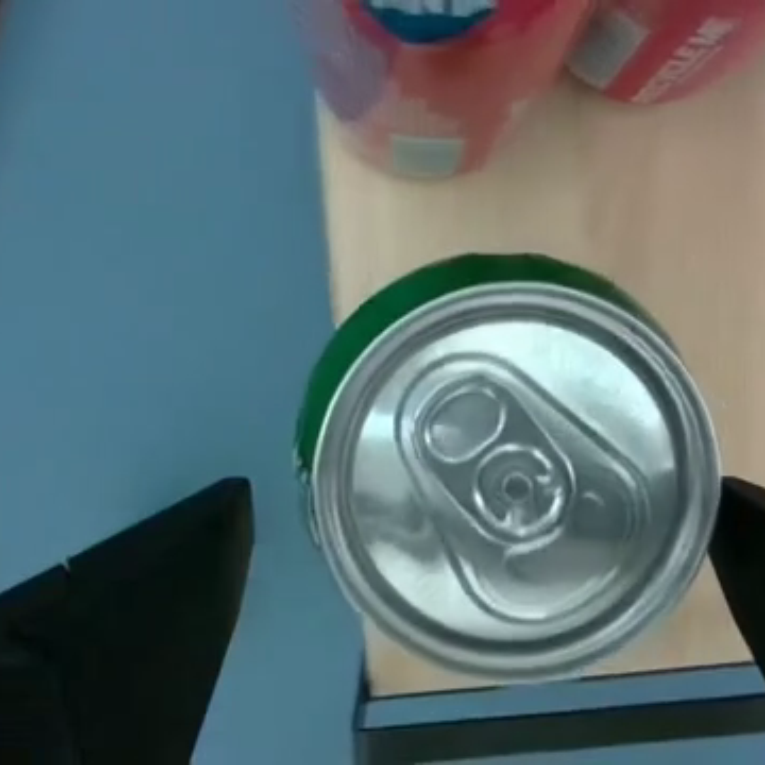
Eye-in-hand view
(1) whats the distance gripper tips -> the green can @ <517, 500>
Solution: About 14 mm from the green can @ <517, 500>.
